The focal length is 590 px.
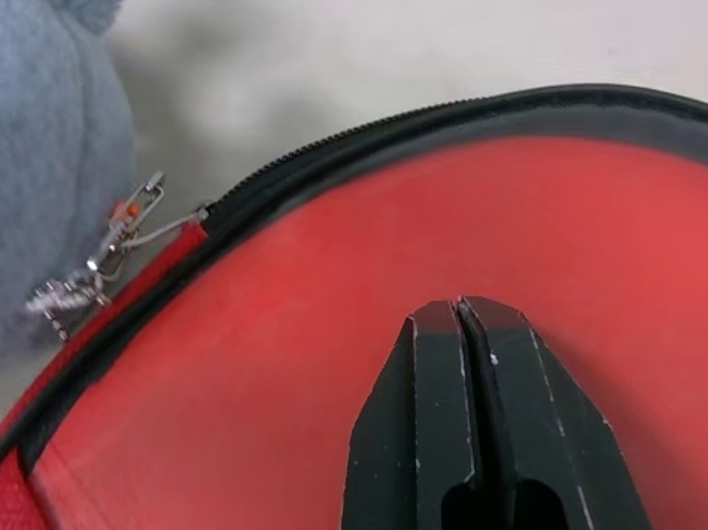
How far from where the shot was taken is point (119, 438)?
0.347ft

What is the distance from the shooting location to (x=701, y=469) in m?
0.09

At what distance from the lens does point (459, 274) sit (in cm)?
11.1

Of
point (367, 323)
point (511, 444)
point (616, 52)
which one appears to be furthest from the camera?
point (616, 52)

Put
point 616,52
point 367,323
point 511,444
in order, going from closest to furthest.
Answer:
point 511,444 → point 367,323 → point 616,52

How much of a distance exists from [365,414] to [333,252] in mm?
51

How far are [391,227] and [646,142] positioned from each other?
5.9 centimetres

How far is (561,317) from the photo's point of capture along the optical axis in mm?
102

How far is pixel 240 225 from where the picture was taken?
12.1 cm

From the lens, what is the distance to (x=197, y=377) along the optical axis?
0.11 meters

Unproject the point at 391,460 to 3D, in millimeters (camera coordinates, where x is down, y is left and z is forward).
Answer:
(21, -4, 65)

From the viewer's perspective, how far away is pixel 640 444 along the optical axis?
0.289 feet

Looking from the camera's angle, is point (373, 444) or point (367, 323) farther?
point (367, 323)

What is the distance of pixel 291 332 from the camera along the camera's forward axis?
0.11 metres

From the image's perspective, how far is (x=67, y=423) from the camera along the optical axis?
108mm

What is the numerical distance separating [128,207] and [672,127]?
4.72 inches

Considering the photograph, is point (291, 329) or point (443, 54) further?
point (443, 54)

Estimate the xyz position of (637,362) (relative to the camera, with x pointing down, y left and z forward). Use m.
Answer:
(0.016, -0.047, 0.096)

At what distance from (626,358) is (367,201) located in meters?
0.06

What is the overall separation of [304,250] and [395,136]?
0.03 meters

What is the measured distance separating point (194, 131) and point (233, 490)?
0.10m

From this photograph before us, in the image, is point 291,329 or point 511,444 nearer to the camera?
point 511,444

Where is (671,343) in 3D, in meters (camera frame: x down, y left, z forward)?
(0.013, -0.054, 0.097)
